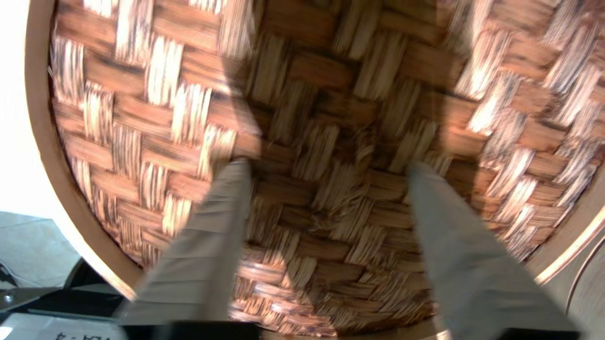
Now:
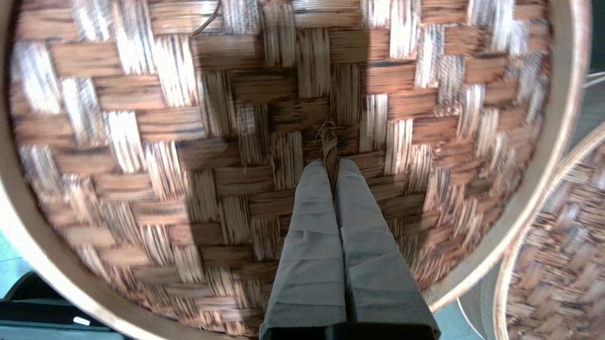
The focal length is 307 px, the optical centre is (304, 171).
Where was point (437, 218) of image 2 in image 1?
out of view
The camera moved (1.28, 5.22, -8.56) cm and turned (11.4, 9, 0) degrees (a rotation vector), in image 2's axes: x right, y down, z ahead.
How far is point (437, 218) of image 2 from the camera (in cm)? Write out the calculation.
Same point in image 1: out of view, so can't triangulate
Depth ≈ 18.1 cm
